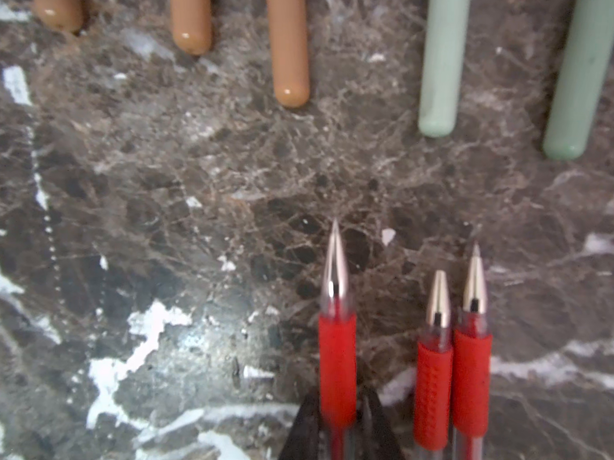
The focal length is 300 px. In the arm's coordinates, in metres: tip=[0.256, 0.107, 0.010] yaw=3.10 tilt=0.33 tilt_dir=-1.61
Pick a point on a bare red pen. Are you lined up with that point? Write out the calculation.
Bare red pen: at (337, 320)
Where the gripper would land: (353, 387)
Gap right in the picture ≈ -0.005 m
Gap up in the picture ≈ 0.025 m
Picture right, in the arm's axes = (cos(yaw), sin(yaw)) = (cos(3.10), sin(3.10)) = (-0.999, 0.042)
Picture up, in the arm's axes = (-sin(yaw), cos(yaw)) = (-0.042, -0.999)
Move = gap right · picture right + gap up · picture up = -0.005 · (-0.999, 0.042) + 0.025 · (-0.042, -0.999) = (0.004, -0.025) m
Target = tip + move = (0.256, 0.107) + (0.004, -0.025) = (0.260, 0.082) m
Length of the move = √(0.004² + (-0.025)²) = 0.025 m
Lined up (within 0.02 m)? 0.025 ≥ 0.02, so no
